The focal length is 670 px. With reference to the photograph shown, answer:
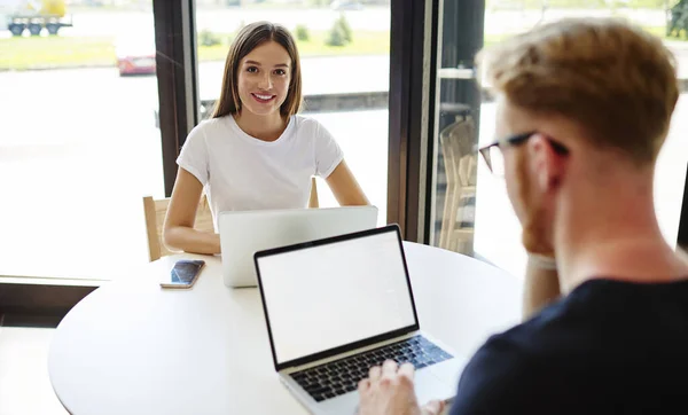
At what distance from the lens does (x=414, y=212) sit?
2.94 metres

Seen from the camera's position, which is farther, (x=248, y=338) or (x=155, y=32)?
(x=155, y=32)

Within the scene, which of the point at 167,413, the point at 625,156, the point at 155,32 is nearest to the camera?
the point at 625,156

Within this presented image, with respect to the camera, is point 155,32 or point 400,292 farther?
point 155,32

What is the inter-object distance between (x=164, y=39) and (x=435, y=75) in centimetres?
112

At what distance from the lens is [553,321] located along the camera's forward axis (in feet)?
2.42

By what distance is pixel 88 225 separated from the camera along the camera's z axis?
334cm

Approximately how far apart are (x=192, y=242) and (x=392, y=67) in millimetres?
1247

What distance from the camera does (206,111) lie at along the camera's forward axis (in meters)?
2.93

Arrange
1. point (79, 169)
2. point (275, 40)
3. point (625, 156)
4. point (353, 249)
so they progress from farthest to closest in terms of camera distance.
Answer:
point (79, 169)
point (275, 40)
point (353, 249)
point (625, 156)

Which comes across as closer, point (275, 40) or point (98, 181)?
point (275, 40)

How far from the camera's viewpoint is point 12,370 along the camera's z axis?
271 centimetres

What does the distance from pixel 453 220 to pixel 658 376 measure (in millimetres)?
2316

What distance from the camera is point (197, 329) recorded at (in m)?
1.49

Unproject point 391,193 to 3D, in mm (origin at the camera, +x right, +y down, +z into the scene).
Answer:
(206, -62, 2924)

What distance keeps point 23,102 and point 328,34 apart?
1.43m

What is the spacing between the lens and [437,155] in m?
2.93

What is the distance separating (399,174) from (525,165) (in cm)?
202

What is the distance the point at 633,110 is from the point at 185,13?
2.30 metres

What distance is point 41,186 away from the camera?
3.28m

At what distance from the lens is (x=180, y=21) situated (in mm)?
2729

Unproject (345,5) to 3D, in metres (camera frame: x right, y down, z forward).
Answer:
(0.01, -0.85, 2.85)

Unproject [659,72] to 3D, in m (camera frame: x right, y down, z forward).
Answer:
(0.38, -0.16, 0.81)
